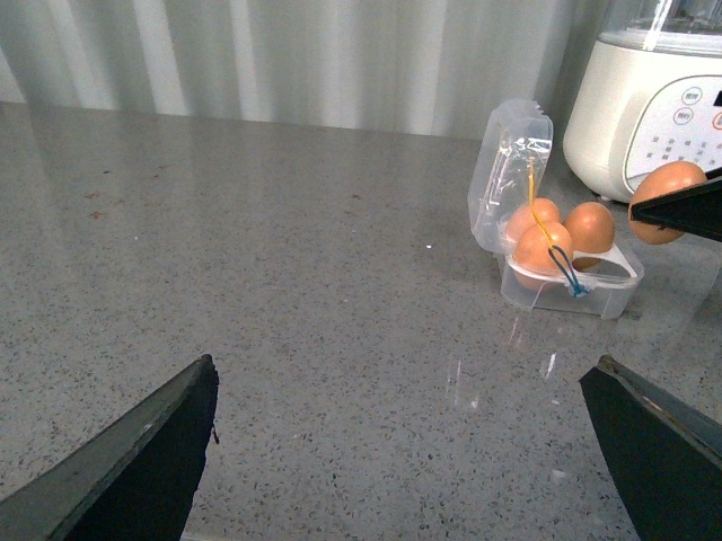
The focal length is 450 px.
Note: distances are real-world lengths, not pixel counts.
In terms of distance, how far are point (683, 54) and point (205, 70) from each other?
2.164ft

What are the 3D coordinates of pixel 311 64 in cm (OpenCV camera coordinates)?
(-7.8, -34.2, 72.1)

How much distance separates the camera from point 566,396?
273mm

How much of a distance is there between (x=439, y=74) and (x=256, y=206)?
1.342 ft

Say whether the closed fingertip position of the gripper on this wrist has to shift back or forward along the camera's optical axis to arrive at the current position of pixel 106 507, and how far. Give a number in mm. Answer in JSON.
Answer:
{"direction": "back", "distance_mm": 39}

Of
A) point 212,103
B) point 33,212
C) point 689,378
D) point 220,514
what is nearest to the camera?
point 220,514

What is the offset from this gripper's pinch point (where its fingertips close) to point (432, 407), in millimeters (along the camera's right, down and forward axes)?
(33, 54, 158)

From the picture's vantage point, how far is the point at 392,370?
0.929ft

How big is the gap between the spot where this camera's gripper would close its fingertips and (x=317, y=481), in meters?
0.142

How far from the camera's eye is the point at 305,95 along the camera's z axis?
29.40 inches

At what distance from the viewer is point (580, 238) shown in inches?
14.00

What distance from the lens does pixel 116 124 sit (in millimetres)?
718

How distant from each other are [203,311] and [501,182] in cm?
22.7

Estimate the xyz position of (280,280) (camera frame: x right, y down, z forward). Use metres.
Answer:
(-0.064, 0.002, 0.364)

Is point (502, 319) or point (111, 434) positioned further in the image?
point (502, 319)

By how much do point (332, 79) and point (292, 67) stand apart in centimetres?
6.7

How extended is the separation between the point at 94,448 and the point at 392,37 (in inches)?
29.14

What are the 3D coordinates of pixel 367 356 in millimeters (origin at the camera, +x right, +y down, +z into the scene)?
(5, 51, 293)

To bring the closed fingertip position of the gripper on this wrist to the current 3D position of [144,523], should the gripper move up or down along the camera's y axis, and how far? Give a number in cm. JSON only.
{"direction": "down", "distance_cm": 1.9}

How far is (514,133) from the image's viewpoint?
0.284 m

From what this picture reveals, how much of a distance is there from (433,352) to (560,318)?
110 mm

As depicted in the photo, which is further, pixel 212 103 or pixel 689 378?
pixel 212 103

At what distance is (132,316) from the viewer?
1.038ft

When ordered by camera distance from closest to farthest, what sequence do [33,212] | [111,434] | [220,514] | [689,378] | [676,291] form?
[111,434], [220,514], [689,378], [676,291], [33,212]

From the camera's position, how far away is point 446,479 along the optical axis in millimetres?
221

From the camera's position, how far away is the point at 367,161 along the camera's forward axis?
62.4cm
